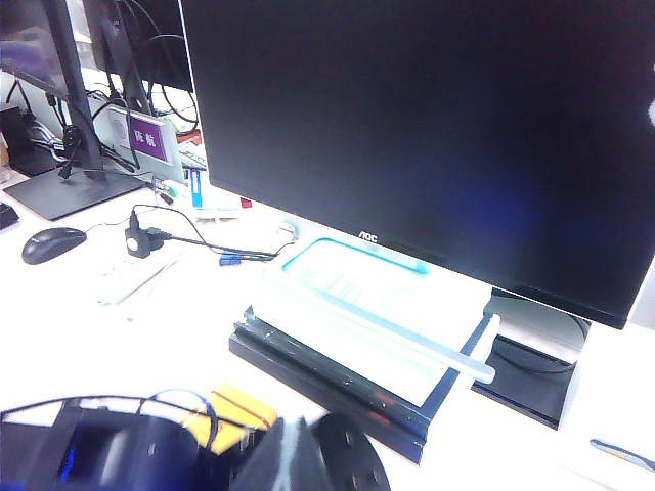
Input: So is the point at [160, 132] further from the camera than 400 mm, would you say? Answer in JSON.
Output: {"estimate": true}
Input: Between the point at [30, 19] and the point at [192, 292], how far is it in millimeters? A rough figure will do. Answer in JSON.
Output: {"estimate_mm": 590}
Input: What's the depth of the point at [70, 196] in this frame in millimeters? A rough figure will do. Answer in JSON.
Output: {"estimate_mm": 1017}
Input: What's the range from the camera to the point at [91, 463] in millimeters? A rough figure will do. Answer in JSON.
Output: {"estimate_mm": 211}
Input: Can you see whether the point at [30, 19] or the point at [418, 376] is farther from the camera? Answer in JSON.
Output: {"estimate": "point at [30, 19]"}
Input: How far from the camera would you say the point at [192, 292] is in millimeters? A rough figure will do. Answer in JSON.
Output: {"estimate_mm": 769}
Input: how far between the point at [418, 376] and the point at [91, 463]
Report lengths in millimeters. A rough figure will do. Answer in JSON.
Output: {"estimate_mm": 365}
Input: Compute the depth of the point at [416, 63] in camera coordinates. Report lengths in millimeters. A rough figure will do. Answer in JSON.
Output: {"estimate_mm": 410}
